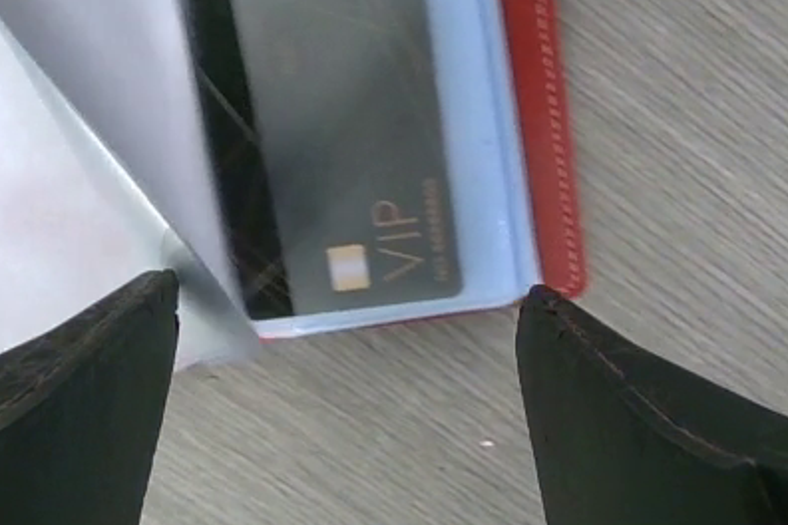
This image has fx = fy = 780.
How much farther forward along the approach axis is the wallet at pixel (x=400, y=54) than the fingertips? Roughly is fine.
About 6 centimeters along the axis.
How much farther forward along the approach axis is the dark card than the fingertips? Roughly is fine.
About 3 centimeters along the axis.
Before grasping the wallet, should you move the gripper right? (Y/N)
Y.
